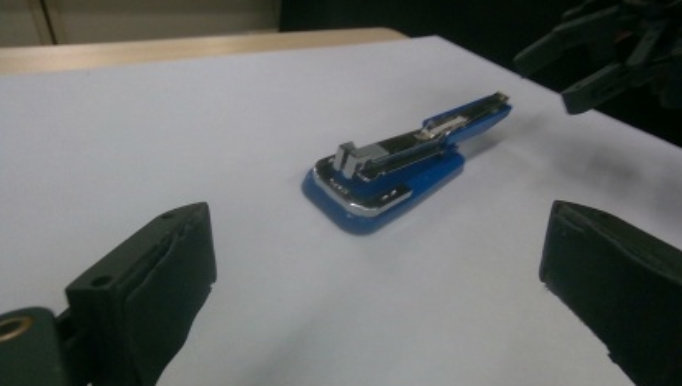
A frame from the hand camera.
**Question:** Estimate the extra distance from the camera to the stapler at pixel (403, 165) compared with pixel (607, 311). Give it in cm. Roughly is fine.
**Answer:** approx. 16 cm

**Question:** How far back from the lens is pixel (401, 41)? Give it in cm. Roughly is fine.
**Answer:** approx. 52 cm

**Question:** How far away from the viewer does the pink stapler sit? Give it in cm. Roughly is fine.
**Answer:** No pink stapler in view, so I can't say.

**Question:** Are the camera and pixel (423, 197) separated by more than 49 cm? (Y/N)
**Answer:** N

